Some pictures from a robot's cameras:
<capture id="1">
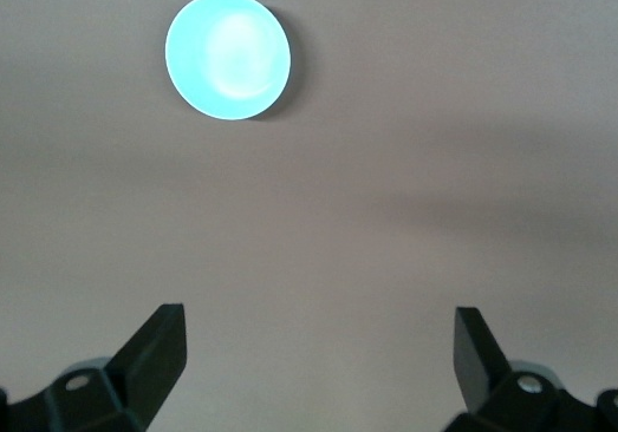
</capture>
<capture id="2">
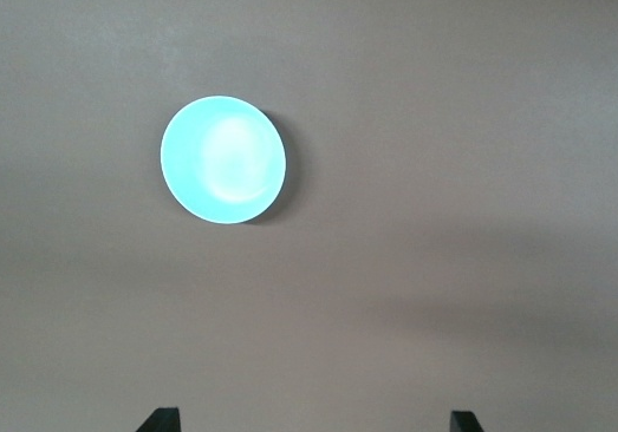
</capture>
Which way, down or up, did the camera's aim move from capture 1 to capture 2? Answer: up
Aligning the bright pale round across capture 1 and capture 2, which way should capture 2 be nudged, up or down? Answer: up
